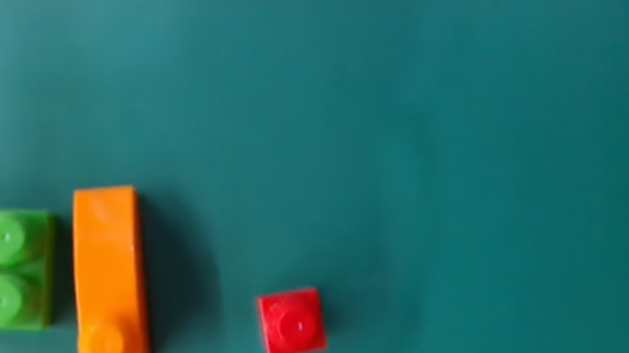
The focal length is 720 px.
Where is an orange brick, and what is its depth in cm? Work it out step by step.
Pixel: (108, 243)
Endpoints: (75, 283), (142, 278)
Span in the image = sqrt((142 - 75)^2 + (283 - 278)^2) = 67 px
True span ≈ 3.4 cm
Depth = focal length * true span / span in the image = 720 * 3.4 / 67 = 36.5 cm
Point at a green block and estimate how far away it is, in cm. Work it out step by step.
Pixel: (18, 230)
Endpoints: (13, 327), (19, 210)
Span in the image = sqrt((19 - 13)^2 + (327 - 210)^2) = 117 px
True span ≈ 6.0 cm
Depth = focal length * true span / span in the image = 720 * 6.0 / 117 = 36.9 cm
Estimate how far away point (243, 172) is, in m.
0.414
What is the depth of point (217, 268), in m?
0.412
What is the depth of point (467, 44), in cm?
42.4
